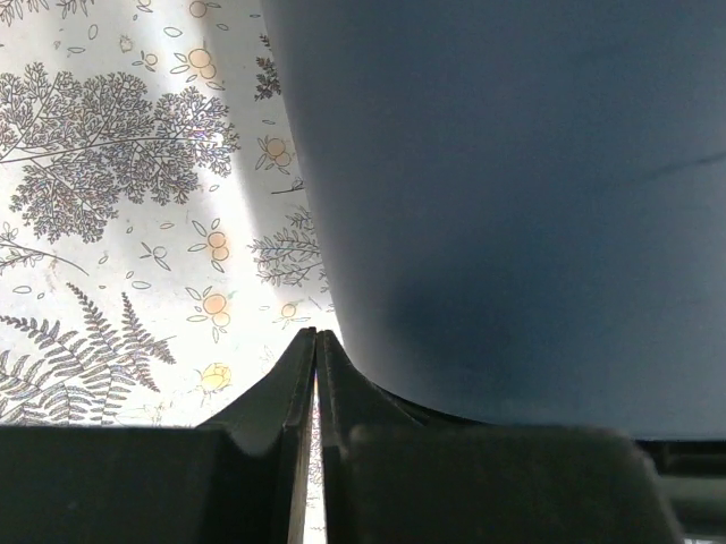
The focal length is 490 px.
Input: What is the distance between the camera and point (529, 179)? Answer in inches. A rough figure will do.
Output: 4 inches
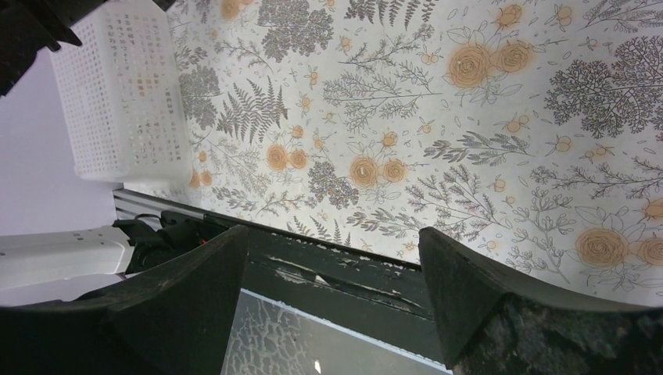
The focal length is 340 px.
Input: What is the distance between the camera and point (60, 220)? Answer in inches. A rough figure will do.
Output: 28 inches
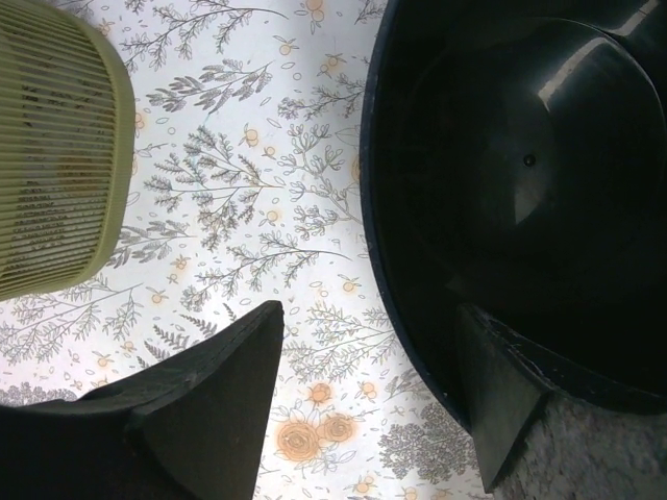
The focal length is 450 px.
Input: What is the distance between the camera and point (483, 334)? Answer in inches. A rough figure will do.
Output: 4 inches
